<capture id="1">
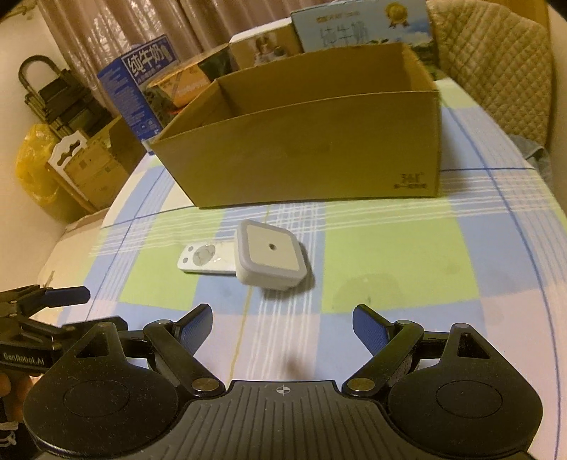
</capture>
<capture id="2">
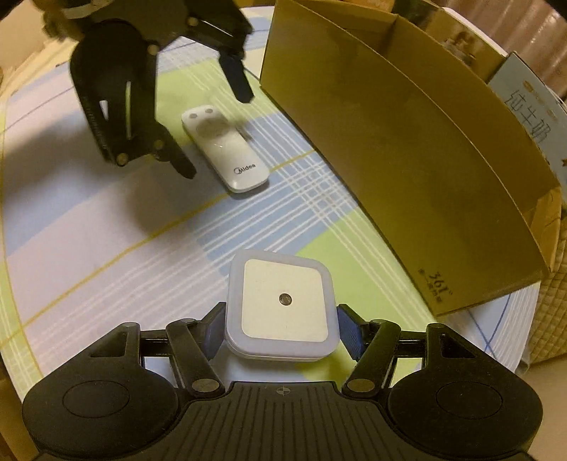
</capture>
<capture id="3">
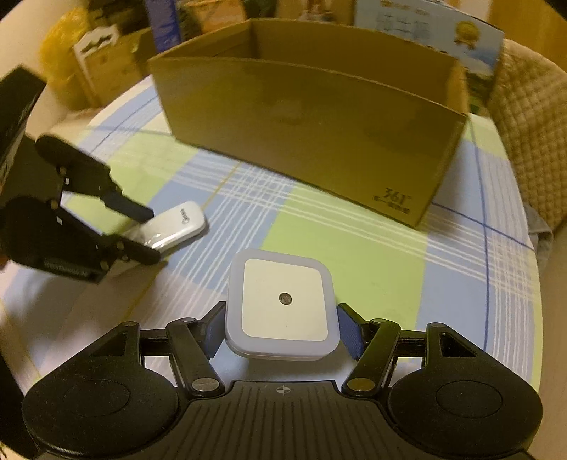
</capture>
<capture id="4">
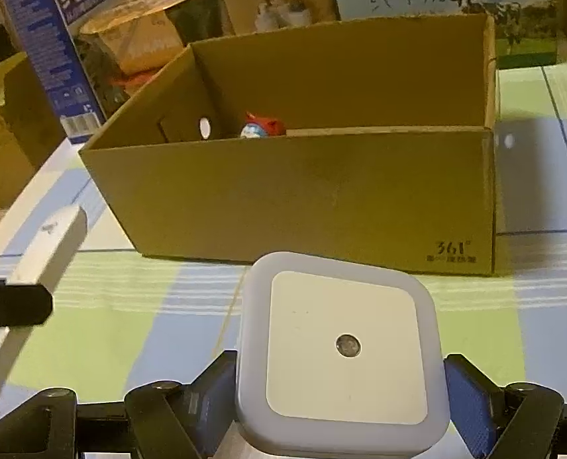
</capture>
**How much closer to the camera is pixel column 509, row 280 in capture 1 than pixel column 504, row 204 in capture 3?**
0.08 m

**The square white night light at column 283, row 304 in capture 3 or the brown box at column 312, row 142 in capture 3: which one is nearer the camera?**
the square white night light

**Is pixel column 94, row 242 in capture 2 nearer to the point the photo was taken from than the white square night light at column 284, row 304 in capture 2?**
no

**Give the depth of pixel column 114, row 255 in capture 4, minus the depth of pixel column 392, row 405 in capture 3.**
0.45 m

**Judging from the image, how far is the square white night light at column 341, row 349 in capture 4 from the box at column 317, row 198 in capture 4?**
0.22 m

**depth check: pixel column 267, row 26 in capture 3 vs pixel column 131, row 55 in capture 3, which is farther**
pixel column 131, row 55 in capture 3

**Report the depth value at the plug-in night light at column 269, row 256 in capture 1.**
0.24 m

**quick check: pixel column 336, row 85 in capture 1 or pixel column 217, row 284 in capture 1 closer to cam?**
pixel column 217, row 284 in capture 1

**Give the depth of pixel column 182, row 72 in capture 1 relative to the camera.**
0.41 m

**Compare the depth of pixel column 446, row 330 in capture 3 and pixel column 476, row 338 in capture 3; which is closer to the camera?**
pixel column 446, row 330 in capture 3

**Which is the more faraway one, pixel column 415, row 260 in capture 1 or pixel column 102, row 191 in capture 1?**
pixel column 102, row 191 in capture 1

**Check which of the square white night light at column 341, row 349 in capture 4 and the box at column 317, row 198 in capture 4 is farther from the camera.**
the box

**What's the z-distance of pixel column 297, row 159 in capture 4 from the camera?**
0.32 m

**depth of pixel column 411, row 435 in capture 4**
0.11 m

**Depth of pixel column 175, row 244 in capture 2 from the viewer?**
0.19 m

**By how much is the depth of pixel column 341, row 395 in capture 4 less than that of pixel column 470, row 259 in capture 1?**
0.09 m

